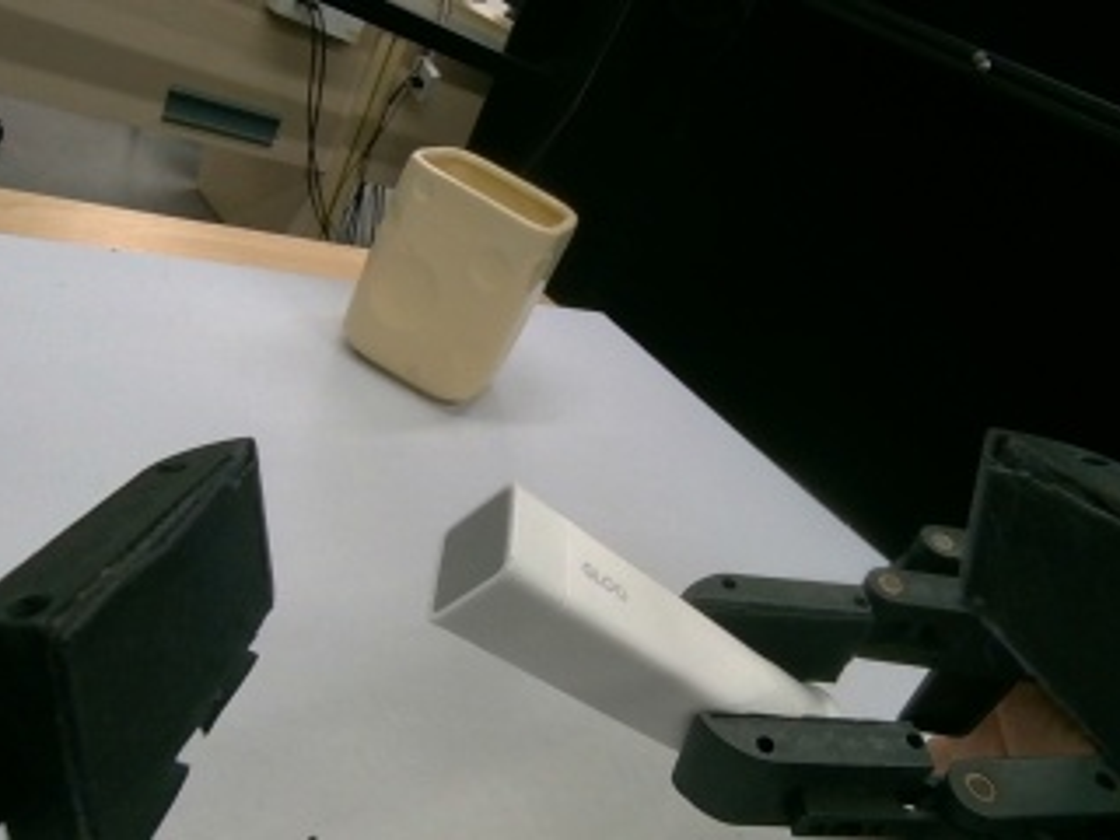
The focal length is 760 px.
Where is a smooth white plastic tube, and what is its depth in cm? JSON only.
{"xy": [544, 596], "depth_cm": 11.4}
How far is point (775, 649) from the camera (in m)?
0.157
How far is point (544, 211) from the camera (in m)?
0.419
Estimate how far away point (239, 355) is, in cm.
35.7
